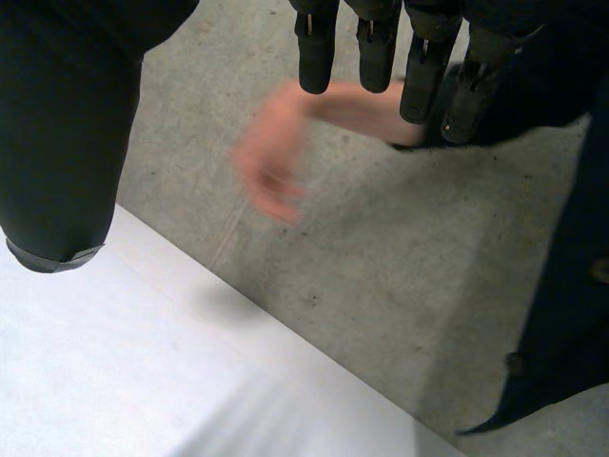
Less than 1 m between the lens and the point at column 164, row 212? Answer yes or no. yes
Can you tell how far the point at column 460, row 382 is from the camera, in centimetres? 63.1 cm
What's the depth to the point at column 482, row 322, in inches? 24.3 in
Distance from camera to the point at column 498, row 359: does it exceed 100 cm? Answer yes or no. no
